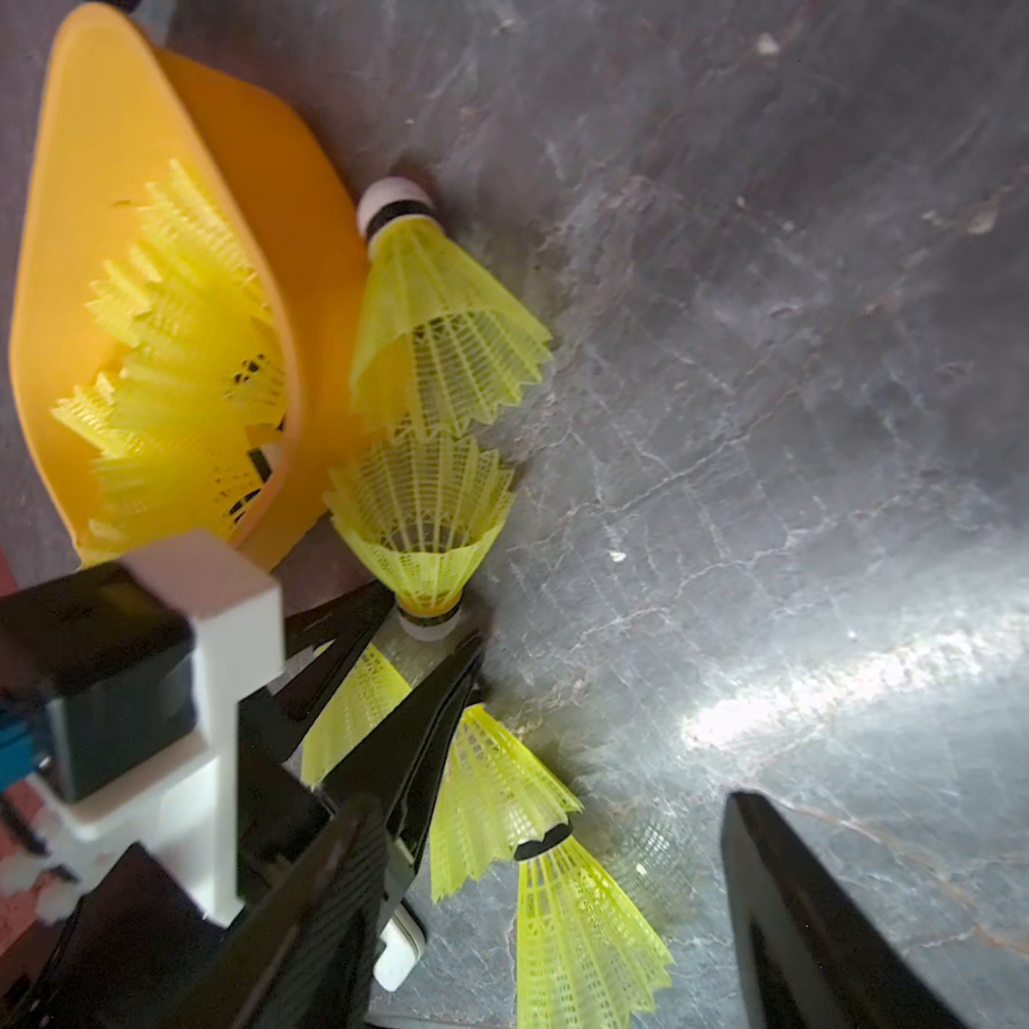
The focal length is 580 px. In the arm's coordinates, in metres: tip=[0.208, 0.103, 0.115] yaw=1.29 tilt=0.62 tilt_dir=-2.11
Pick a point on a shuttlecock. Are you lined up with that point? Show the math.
Shuttlecock: pixel (444, 294)
Where the gripper would land if lowered straight down: (751, 586)
Error right in the picture: about -0.081 m
Error up in the picture: about 0.080 m
Picture right, in the arm's axes = (cos(yaw), sin(yaw)) = (cos(1.29), sin(1.29)) = (0.277, 0.961)
Picture up, in the arm's axes = (-sin(yaw), cos(yaw)) = (-0.961, 0.277)
Move = error right * picture right + error up * picture up = -0.081 * (0.277, 0.961) + 0.080 * (-0.961, 0.277) = (-0.099, -0.056) m
New position = tip + move = (0.208, 0.103) + (-0.099, -0.056) = (0.109, 0.047) m
Distance to move = sqrt((-0.099)^2 + (-0.056)^2) = 0.114 m
Lined up (within 0.02 m)? 0.114 >= 0.02, so no
